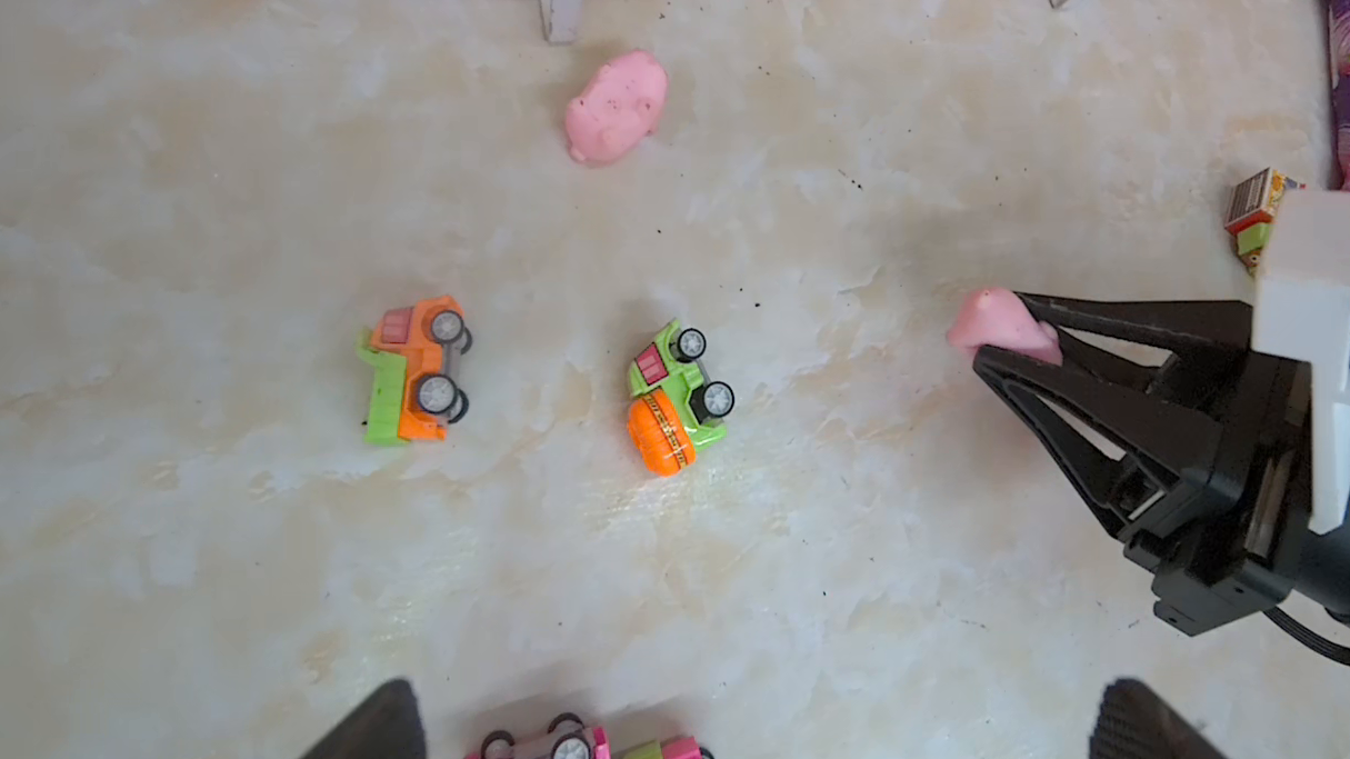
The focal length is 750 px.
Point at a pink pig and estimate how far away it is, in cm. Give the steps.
Pixel: (613, 115)
Opposite edges: (570, 155), (660, 65)
Apparent span = sqrt((660 - 570)^2 + (155 - 65)^2) = 127 px
Real span: about 5.1 cm
Distance from the camera = focal length * real span / apparent span = 750 * 5.1 / 127 = 30.1 cm
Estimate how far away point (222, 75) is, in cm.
28.7
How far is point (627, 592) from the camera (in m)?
0.282
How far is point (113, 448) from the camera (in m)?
0.247
